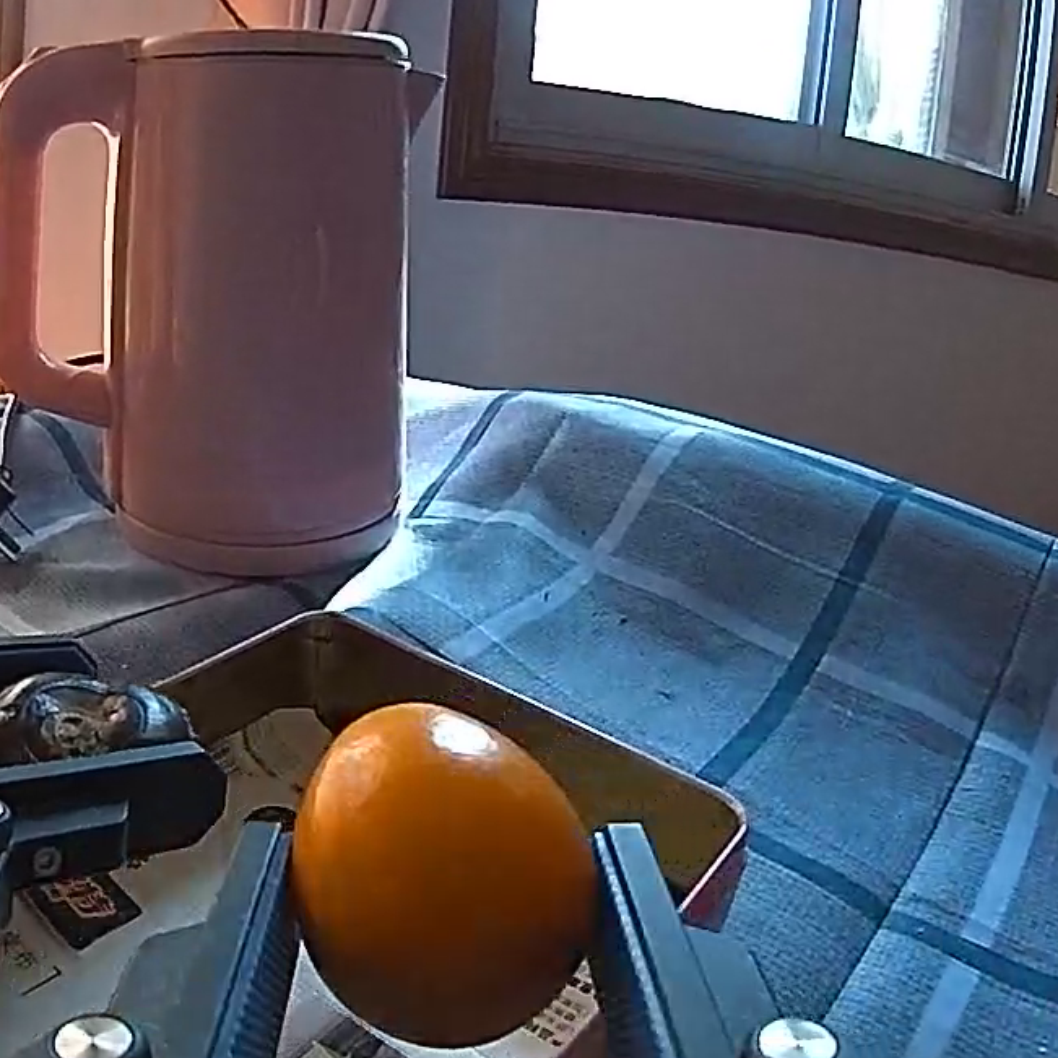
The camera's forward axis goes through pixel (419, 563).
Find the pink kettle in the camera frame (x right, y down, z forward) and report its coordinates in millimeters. (-78, -83, 404)
